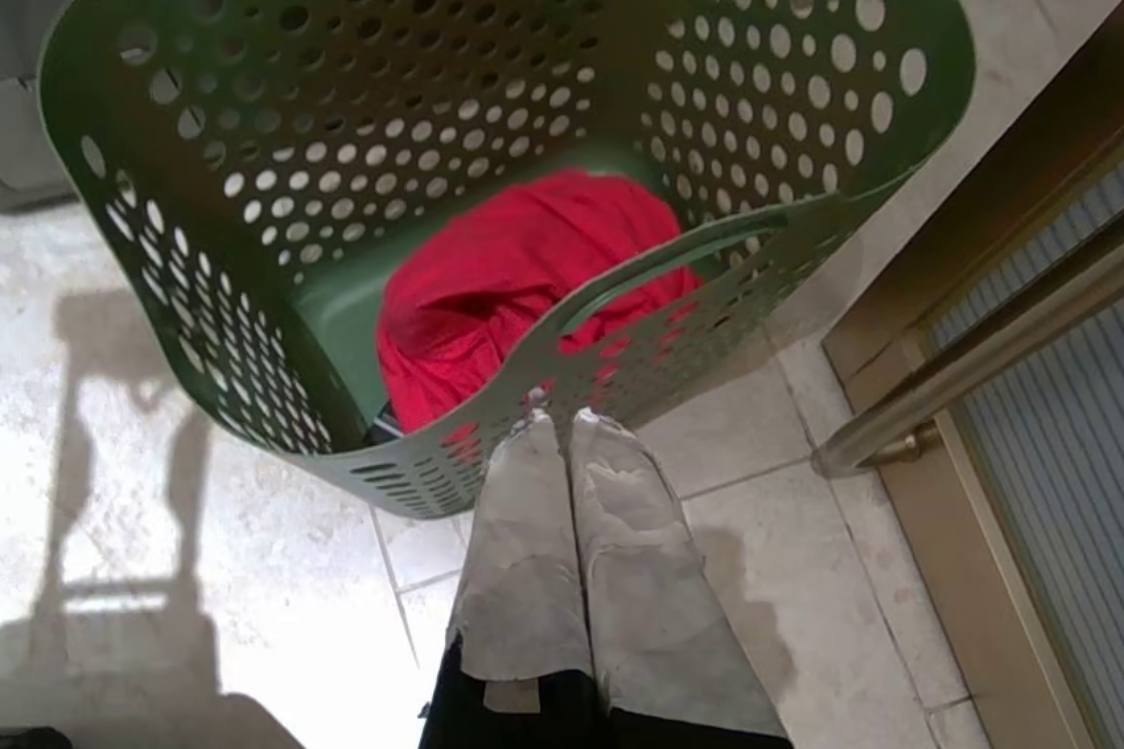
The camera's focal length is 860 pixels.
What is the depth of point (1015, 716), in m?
0.588
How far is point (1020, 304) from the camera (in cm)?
35.3
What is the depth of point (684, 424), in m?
0.664
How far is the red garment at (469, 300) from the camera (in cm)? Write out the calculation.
Actual size ≈ 23.8 cm
Endpoints: (380, 370), (627, 178)
Size in pixels = √((627 − 380)² + (370 − 178)²) = 313 px
Distance from the camera = focal length × actual size / size in pixels = 860 × 23.8 / 313 = 65.4 cm
